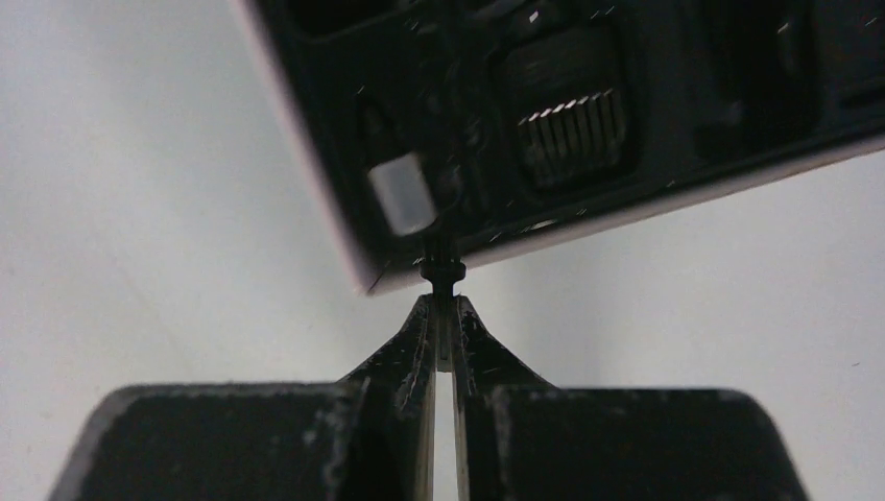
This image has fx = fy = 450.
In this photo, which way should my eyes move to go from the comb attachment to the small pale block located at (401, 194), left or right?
Left
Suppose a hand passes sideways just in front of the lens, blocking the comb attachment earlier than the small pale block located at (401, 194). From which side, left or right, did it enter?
Right
